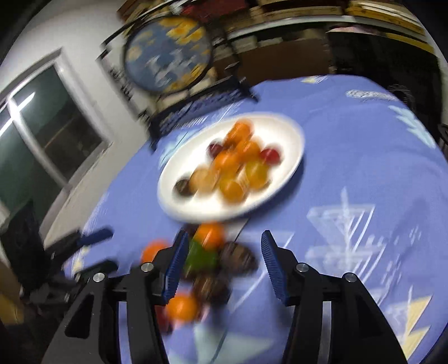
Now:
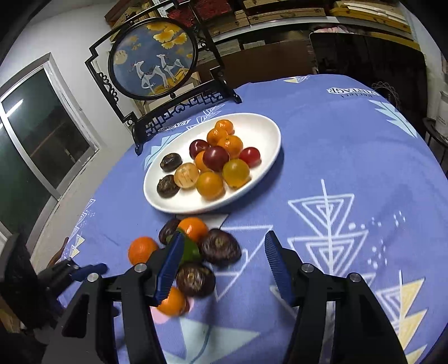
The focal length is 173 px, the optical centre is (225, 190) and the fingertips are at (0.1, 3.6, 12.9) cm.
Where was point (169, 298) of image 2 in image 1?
[180, 302]
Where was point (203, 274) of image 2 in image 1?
[219, 282]
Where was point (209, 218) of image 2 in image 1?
[226, 224]
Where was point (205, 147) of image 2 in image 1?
[223, 150]
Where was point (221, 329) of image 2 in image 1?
[234, 338]
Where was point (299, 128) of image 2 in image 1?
[319, 131]
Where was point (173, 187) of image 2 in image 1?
[189, 191]
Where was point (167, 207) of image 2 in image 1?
[183, 211]
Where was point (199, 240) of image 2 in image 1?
[217, 248]
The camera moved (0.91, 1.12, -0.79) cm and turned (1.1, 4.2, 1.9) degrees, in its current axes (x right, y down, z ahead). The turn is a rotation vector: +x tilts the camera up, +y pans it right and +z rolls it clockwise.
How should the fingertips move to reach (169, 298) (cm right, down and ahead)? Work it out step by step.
In image 1: (180, 302)
Lens distortion: too large to triangulate
Depth by eye ≈ 14.3 cm
Right of the camera ≈ -5.7 cm
Down from the camera ≈ 10.9 cm
Offset = (right, down, depth) − fingertips = (-5.7, 10.9, 14.3) − (0.1, 3.6, 12.9) = (-5.8, 7.3, 1.4) cm
Would closing now pinch that exact spot? no
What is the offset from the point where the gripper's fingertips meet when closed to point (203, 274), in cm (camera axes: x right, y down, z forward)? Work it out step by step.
In image 1: (219, 282)
Lens distortion: too large to triangulate
Depth by eye ≈ 16.2 cm
Right of the camera ≈ -2.3 cm
Down from the camera ≈ 8.6 cm
Offset = (right, down, depth) − fingertips = (-2.3, 8.6, 16.2) − (0.1, 3.6, 12.9) = (-2.4, 5.0, 3.3) cm
Would closing now pinch that exact spot? no
